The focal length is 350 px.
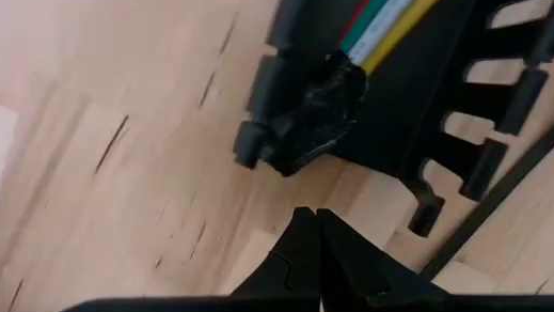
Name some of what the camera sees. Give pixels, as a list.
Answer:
- cables [397,11]

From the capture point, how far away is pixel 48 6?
10.9cm

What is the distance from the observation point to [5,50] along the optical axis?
113 millimetres

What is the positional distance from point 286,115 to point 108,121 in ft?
0.20

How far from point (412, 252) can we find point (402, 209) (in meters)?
0.02

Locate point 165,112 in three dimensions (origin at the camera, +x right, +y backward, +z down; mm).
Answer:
(-36, -115, -14)

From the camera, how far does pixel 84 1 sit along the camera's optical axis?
0.354 ft

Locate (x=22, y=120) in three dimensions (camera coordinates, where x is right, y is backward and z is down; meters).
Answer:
(-0.085, -0.118, -0.012)

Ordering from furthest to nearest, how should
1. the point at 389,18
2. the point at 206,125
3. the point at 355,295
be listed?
the point at 206,125 > the point at 389,18 > the point at 355,295

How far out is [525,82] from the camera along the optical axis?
73 millimetres

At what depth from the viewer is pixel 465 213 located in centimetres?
11.7

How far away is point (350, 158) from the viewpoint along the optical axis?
0.364 feet

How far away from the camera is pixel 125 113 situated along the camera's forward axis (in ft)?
0.38

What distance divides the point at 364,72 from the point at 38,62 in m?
0.10

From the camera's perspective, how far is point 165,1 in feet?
0.35

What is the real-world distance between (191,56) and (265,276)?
2.96 inches

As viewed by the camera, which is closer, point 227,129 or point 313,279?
point 313,279

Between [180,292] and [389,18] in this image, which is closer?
[389,18]
